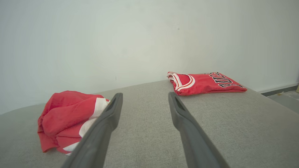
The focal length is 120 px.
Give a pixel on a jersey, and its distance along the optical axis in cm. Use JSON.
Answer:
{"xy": [205, 82], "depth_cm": 35.2}

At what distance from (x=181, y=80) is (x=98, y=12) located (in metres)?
0.503

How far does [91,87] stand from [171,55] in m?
0.487

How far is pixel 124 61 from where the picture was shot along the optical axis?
618mm

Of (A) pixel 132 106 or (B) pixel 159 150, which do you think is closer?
(B) pixel 159 150

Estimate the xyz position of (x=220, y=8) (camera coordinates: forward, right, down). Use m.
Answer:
(0.557, 0.355, -0.423)

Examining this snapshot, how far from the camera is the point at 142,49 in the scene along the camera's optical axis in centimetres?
60.1

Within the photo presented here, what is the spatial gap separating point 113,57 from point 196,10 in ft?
1.583

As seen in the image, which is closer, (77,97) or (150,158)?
(150,158)

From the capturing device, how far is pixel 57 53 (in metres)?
0.570

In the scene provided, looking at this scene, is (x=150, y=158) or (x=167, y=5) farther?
(x=167, y=5)

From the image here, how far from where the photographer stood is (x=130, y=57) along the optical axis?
61.3 cm

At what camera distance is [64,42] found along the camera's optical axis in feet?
1.818

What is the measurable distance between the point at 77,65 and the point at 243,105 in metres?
0.723

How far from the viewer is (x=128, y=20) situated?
1.784 ft

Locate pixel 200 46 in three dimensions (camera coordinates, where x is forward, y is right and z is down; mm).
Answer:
(622, 279, -253)

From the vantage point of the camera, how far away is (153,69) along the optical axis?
651mm

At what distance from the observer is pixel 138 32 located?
0.568 metres
